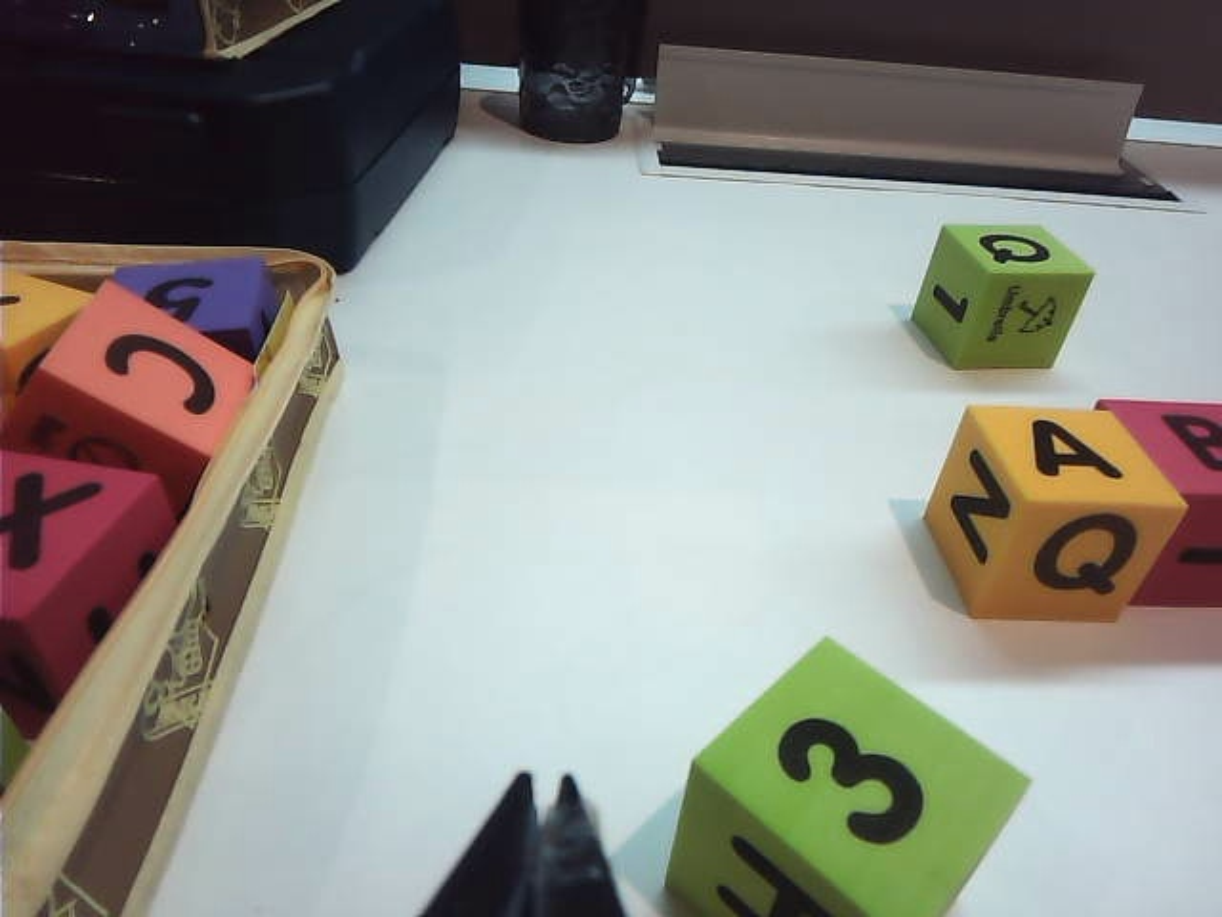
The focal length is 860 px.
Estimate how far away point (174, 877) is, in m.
0.198
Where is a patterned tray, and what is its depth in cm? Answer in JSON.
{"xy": [170, 633], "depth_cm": 19.5}
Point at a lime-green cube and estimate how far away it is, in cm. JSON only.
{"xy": [842, 805], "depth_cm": 17.0}
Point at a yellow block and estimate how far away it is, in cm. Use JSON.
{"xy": [1054, 509], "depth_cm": 25.5}
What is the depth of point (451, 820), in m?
0.215
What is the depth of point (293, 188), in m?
0.391
